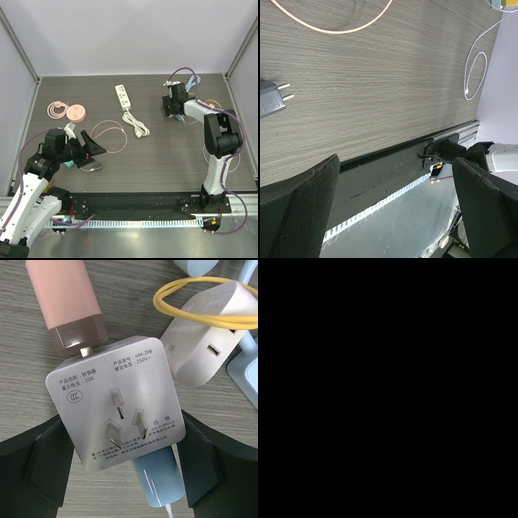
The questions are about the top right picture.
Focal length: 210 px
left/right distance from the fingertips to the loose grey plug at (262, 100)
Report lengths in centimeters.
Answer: 12.9 centimeters left
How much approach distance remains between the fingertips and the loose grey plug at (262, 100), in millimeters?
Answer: 68 millimeters
